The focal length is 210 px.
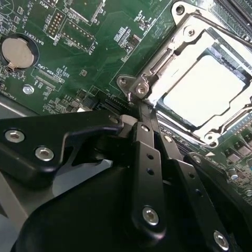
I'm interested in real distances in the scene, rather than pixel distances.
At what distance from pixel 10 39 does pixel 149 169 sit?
0.382 ft

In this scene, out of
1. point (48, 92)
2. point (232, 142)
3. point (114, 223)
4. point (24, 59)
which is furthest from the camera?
point (232, 142)

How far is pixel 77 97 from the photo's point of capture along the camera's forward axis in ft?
0.516

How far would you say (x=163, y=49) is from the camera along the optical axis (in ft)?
0.427

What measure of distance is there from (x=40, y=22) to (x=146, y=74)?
0.073m

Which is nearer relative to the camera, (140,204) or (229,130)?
(140,204)

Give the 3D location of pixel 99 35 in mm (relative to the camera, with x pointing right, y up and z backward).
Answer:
(-17, 57, -131)

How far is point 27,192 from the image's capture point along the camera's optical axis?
2.66 inches

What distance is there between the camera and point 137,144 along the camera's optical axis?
97 millimetres

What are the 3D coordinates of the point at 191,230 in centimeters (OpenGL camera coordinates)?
(2.2, -3.5, -6.8)

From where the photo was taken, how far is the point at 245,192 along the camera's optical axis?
0.216m

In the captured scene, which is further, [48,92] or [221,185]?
[48,92]

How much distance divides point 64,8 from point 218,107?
0.122 meters

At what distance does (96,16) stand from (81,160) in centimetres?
8.6

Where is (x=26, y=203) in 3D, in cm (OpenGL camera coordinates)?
(-3.1, -2.4, -6.4)

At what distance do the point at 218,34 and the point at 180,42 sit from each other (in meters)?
0.023

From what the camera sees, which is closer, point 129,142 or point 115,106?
point 129,142

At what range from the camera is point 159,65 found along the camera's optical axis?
135 mm

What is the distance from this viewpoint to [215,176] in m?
0.109

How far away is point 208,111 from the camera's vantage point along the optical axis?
0.152 m

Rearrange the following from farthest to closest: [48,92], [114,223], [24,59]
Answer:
[48,92] > [24,59] > [114,223]

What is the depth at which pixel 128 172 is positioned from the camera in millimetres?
85

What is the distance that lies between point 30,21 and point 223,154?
0.183 m
